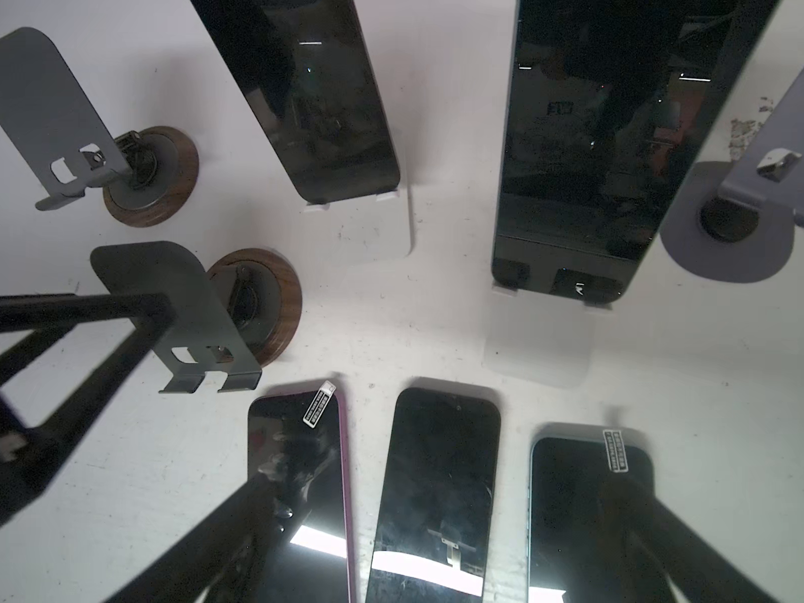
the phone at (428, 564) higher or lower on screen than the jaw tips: lower
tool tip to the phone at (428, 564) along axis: 5.9 cm
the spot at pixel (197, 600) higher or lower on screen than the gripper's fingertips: lower
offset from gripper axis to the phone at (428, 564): 0.9 cm left, 14.7 cm down
